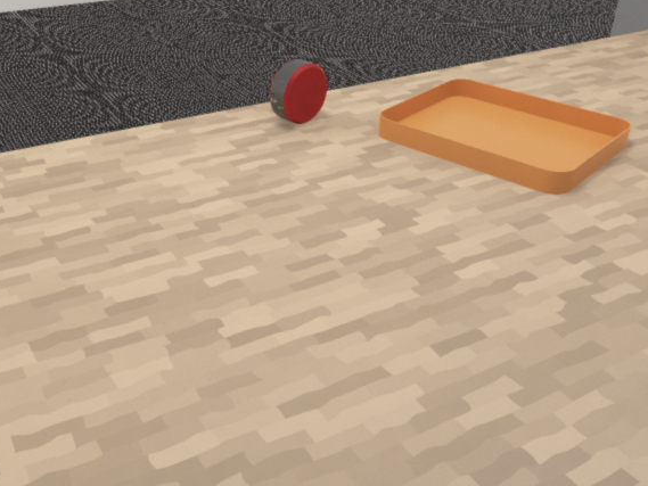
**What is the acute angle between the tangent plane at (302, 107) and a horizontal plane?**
~90°

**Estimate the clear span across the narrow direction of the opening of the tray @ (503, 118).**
~0.217 m

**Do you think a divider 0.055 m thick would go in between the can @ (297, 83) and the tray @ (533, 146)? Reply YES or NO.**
YES

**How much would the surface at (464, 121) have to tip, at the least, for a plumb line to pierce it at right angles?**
~0°

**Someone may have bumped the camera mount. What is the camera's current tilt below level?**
~31°

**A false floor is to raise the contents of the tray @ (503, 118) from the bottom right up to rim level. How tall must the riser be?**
~0.027 m

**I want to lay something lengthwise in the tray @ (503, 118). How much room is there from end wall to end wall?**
~0.263 m

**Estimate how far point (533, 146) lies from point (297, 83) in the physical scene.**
~0.320 m

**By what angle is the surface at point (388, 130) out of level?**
~90°

